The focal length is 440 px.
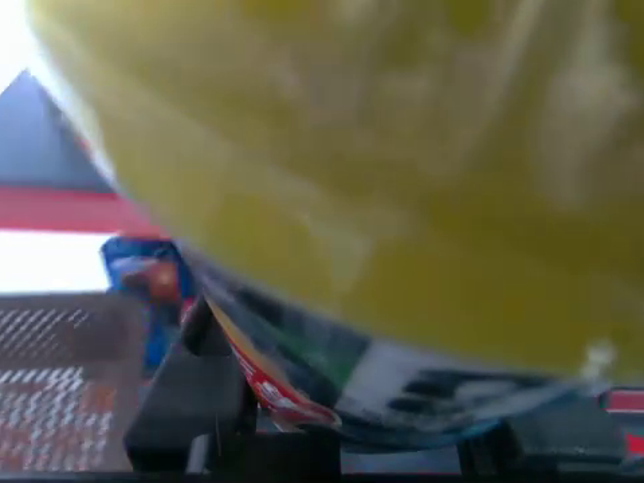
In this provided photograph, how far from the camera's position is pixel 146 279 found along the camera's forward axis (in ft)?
2.62

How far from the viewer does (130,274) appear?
79.9cm

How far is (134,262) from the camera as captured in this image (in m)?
0.79

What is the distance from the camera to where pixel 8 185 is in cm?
37.3

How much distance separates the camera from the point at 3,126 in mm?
411

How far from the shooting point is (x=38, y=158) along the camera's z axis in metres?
0.39

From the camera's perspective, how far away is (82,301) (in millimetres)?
376

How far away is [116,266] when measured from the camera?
0.79 metres

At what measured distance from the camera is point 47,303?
380 millimetres
